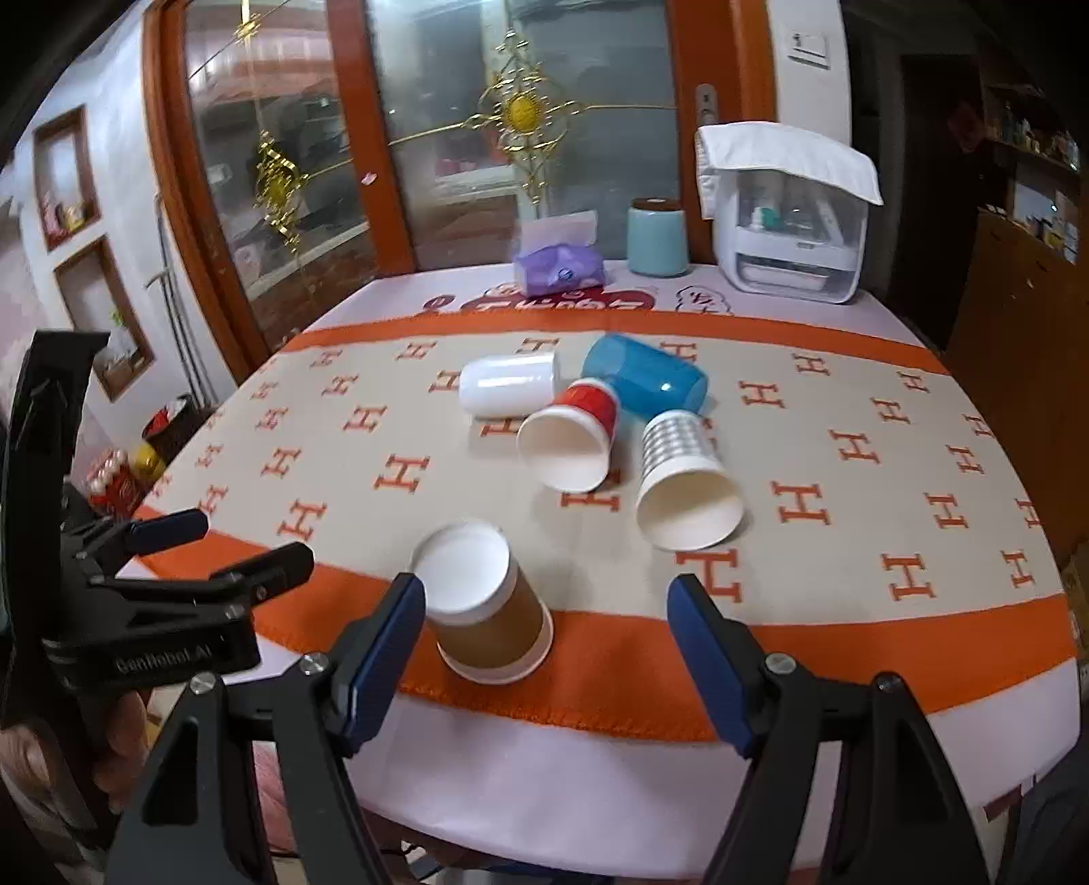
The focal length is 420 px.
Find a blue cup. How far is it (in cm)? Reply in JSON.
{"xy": [652, 382], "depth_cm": 34.6}
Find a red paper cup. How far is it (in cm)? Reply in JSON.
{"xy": [565, 440], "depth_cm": 31.1}
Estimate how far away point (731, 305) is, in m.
0.560
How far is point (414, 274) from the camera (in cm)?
84.9
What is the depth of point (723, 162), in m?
0.435
